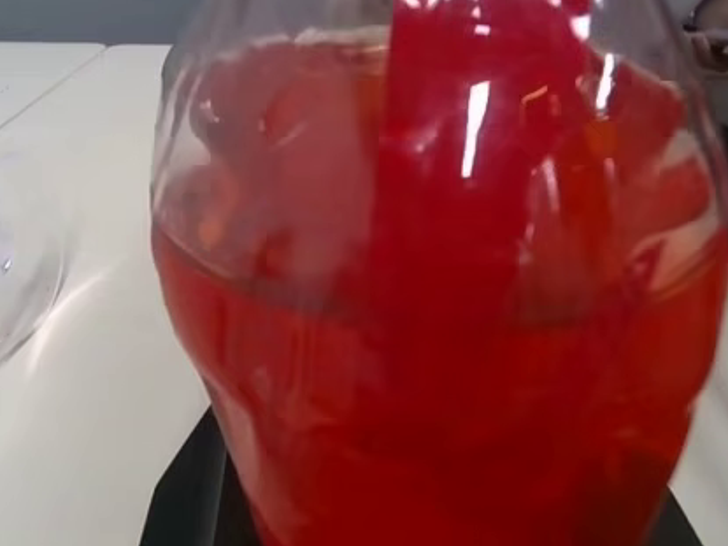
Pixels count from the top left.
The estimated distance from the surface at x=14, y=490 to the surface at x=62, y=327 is 77mm.
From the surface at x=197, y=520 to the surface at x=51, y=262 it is 258mm.
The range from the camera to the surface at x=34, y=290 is 273mm.
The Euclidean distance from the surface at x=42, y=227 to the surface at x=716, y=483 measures 287mm.
